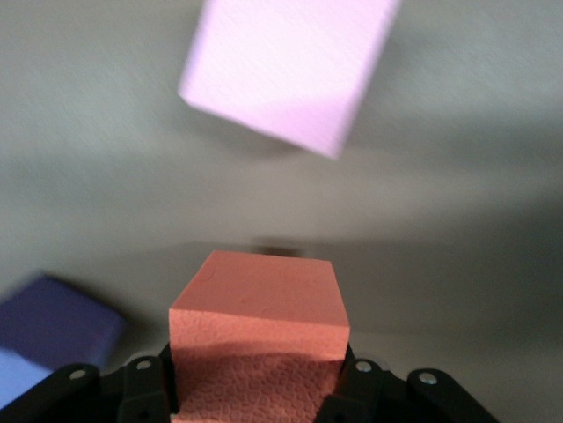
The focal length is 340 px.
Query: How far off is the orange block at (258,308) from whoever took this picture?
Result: Around 12.1 cm.
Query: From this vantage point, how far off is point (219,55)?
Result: Around 12.0 cm.
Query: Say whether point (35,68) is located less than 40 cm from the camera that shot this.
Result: Yes.
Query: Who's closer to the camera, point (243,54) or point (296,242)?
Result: Point (243,54).
